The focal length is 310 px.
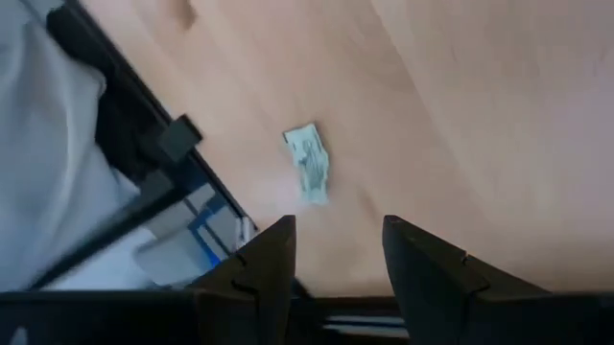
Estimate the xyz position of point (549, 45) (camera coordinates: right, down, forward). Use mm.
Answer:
(93, -50, 118)

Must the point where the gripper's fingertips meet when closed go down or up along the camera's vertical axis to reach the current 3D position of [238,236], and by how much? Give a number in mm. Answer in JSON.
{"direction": "down", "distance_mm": 40}

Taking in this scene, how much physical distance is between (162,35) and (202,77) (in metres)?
0.040

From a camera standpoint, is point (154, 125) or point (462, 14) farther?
point (154, 125)

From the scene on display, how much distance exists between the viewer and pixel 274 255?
74 millimetres

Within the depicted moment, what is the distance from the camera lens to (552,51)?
11.9cm

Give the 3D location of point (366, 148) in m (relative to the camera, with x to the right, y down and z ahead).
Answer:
(0.034, -0.015, 0.185)

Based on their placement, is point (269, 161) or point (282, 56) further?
point (269, 161)

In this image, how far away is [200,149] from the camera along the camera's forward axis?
266mm

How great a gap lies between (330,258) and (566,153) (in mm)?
177

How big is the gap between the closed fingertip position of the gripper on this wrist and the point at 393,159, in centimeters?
8.4

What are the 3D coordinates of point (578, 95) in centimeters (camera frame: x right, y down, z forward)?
(10.7, -3.1, 12.2)

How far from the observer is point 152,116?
0.264m

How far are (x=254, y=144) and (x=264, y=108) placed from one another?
34mm

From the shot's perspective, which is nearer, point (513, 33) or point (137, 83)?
point (513, 33)

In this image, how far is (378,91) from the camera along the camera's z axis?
16.1 cm

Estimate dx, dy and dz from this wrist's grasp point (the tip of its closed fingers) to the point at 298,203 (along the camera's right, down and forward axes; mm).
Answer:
(-18, 5, 133)

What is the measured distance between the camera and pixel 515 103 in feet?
0.440

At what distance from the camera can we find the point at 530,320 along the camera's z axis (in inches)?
1.75

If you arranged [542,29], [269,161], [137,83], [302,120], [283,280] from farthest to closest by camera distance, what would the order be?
[137,83] → [269,161] → [302,120] → [542,29] → [283,280]

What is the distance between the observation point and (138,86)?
25.3cm

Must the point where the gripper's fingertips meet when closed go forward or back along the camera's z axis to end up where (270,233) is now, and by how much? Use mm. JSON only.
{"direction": "back", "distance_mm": 21}

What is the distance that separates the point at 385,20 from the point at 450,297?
124 mm

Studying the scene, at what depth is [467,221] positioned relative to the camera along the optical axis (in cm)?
17.8

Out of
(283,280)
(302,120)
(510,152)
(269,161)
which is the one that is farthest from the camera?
(269,161)

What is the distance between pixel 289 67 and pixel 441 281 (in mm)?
147

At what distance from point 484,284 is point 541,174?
0.115 metres
